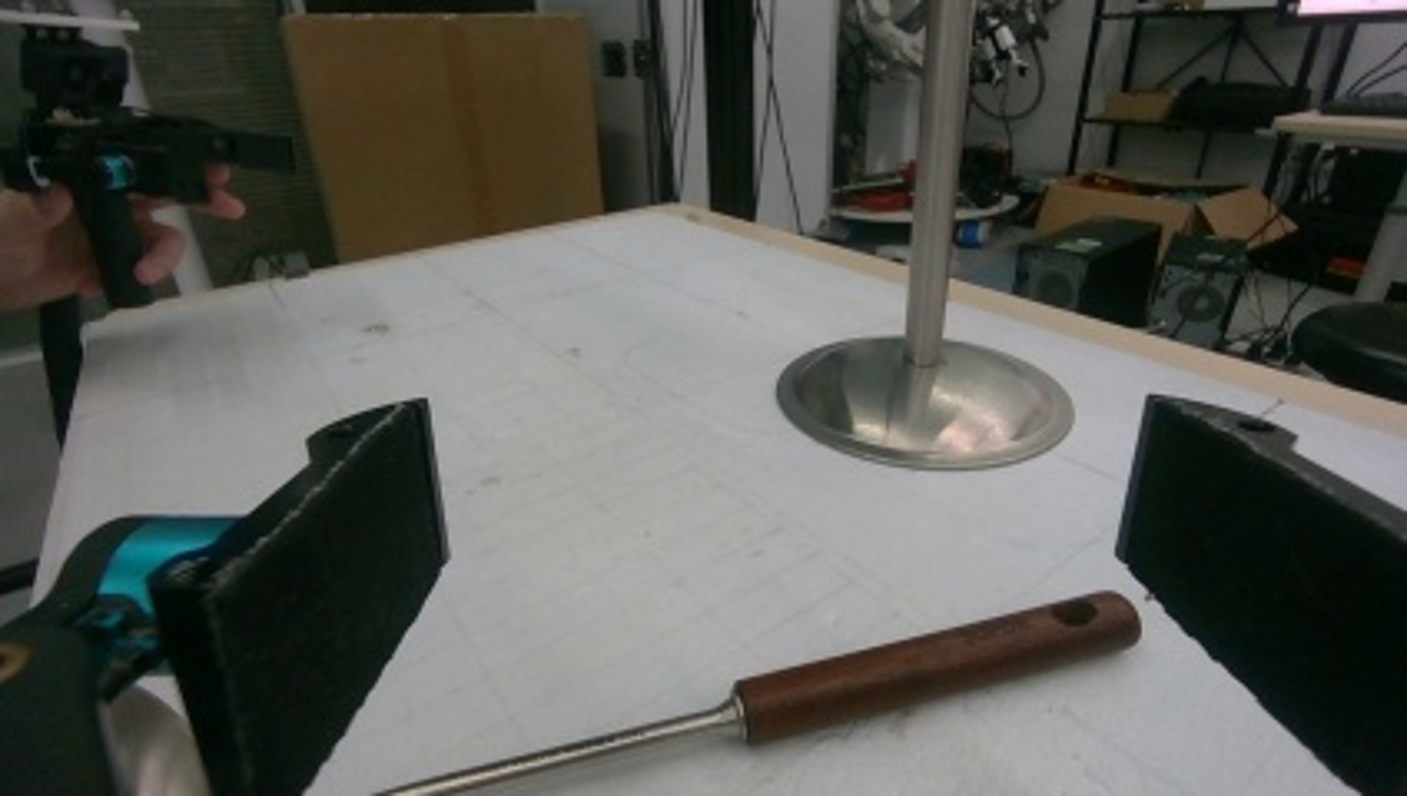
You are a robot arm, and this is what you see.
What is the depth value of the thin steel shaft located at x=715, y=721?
19.2 centimeters
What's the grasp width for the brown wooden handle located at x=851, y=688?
1.5 centimeters
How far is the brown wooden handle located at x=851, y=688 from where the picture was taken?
19.1 centimeters
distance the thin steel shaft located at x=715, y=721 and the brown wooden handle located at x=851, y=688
3.7 centimeters
